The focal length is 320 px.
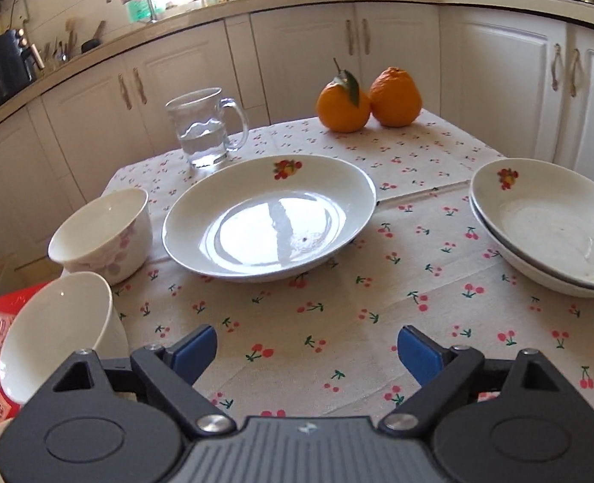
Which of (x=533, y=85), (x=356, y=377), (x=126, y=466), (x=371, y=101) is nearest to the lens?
(x=126, y=466)

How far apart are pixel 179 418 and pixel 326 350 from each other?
133mm

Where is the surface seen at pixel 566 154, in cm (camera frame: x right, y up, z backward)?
(78.2, 26.5, -65.7)

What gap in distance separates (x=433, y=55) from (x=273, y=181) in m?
1.187

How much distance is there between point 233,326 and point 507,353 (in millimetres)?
180

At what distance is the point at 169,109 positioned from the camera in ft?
1.183

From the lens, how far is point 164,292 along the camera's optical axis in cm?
24.1

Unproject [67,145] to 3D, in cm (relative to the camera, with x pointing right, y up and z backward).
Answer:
(-89.3, 38.0, -96.5)

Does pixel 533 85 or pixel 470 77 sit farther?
pixel 470 77

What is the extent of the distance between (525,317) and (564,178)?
17.9cm

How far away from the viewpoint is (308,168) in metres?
0.323

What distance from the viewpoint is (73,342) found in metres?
0.191

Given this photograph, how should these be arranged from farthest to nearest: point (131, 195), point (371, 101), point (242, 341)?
1. point (371, 101)
2. point (131, 195)
3. point (242, 341)

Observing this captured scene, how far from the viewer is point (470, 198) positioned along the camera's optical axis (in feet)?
0.726

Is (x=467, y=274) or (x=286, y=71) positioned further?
(x=286, y=71)

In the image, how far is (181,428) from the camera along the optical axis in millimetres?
60

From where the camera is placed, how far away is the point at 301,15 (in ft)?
2.998

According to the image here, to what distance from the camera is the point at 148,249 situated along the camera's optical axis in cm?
26.9

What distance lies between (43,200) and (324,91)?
4.273 feet

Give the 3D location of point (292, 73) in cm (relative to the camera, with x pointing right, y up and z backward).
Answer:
(-2.0, 61.2, -104.4)

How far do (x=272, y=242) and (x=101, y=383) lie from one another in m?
0.206

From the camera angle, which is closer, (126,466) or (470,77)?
(126,466)

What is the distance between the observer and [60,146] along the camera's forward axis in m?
0.953
